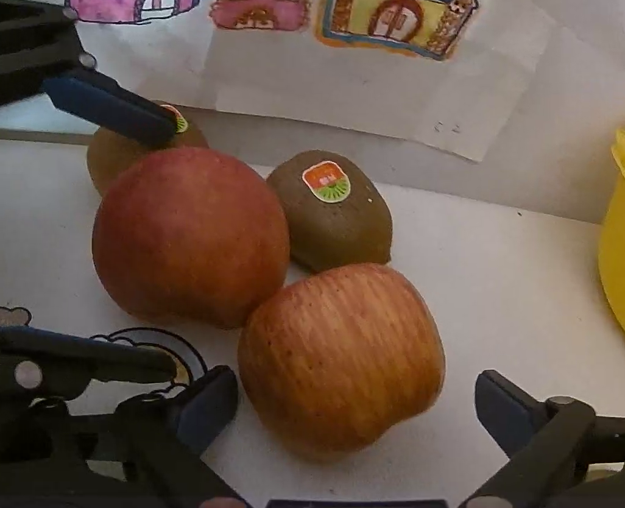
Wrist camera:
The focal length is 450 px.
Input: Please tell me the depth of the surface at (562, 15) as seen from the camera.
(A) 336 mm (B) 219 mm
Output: B
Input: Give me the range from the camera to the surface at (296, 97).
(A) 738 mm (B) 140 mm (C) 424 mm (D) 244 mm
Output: D
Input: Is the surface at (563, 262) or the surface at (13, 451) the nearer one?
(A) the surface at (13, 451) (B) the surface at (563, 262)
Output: A
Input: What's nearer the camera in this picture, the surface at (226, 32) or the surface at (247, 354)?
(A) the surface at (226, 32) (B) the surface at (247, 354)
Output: B
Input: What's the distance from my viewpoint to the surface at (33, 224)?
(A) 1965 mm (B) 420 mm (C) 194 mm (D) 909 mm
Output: C
